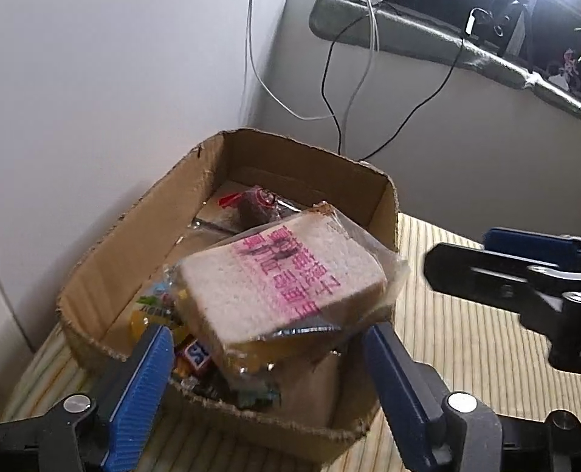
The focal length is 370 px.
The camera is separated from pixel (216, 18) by 34 cm.
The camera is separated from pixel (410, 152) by 69 cm.
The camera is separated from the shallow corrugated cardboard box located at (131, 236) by 23 cm.
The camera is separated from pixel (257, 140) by 35 cm.
